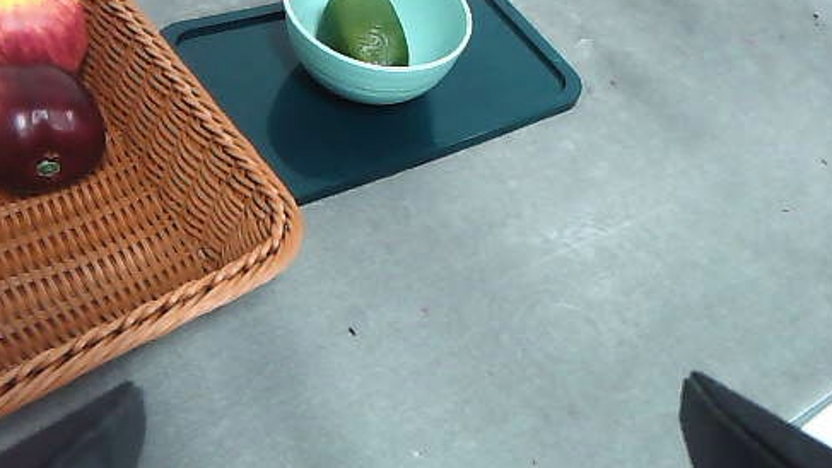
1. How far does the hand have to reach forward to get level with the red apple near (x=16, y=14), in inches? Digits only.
11.6
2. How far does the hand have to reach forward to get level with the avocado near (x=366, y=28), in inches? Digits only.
15.3
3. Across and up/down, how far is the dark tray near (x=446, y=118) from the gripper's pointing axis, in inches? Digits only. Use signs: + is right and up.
(0.7, -2.0)
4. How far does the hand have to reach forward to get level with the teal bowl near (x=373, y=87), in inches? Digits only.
14.0
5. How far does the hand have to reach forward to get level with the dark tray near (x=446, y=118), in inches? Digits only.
15.6
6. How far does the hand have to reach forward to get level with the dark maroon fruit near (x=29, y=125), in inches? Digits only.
9.9
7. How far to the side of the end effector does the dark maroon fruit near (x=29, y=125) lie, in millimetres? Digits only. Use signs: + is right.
-182
